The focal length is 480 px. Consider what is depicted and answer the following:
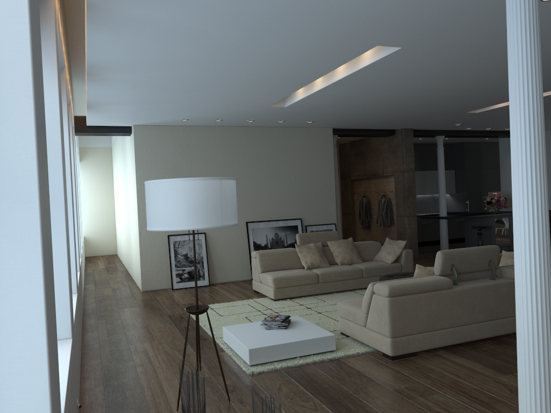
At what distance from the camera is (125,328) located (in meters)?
6.04

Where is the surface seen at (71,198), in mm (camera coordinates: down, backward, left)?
(-86, -4907, 2094)

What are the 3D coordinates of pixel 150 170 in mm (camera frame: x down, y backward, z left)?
(-647, -8632, 2253)

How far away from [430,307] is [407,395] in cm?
112

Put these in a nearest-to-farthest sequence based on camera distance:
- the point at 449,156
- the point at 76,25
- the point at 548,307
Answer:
the point at 548,307
the point at 76,25
the point at 449,156

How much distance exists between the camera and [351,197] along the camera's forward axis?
1290 cm

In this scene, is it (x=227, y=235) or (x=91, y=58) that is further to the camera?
(x=227, y=235)

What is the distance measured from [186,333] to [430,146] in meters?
12.2

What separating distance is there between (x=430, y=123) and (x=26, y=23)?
957 centimetres

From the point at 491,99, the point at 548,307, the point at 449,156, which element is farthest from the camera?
the point at 449,156

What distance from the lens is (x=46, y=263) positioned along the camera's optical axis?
1.56 meters

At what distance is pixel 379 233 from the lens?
1192 centimetres

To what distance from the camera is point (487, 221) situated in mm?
11785

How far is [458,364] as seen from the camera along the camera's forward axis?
424cm

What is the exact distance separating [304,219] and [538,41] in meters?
7.42

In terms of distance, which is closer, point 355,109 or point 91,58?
point 91,58

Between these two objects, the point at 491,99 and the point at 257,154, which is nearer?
the point at 491,99

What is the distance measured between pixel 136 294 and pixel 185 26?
220 inches

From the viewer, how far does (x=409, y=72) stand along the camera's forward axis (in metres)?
5.73

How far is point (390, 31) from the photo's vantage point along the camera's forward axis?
4.27m

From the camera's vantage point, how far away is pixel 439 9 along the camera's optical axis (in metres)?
3.80

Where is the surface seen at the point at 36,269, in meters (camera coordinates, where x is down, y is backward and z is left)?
(0.20, -1.49, 0.75)

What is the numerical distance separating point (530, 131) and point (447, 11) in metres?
1.84
